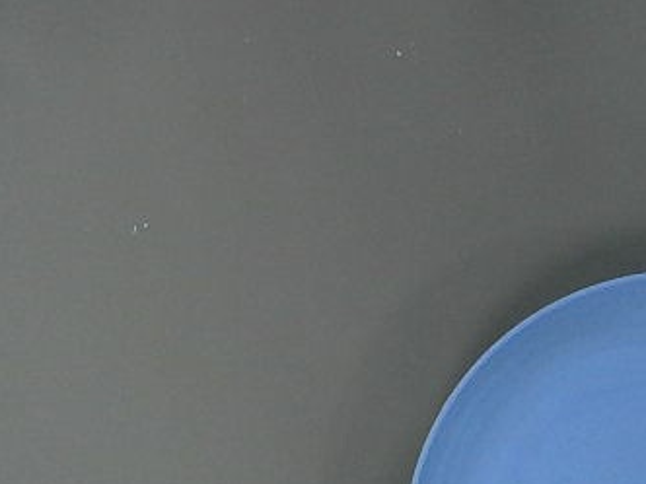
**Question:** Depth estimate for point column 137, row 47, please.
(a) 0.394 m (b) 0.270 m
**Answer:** (a) 0.394 m

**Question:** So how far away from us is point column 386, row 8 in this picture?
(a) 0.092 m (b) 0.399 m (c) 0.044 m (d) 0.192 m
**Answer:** (b) 0.399 m

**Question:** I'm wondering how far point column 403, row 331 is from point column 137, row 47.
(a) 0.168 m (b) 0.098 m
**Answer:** (a) 0.168 m

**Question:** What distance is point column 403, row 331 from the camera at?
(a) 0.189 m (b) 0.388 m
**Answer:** (b) 0.388 m

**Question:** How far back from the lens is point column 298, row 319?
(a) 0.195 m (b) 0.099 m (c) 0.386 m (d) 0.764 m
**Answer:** (c) 0.386 m

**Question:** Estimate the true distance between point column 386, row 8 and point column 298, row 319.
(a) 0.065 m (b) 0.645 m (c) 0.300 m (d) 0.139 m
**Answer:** (d) 0.139 m

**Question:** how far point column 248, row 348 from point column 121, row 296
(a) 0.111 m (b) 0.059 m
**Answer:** (b) 0.059 m

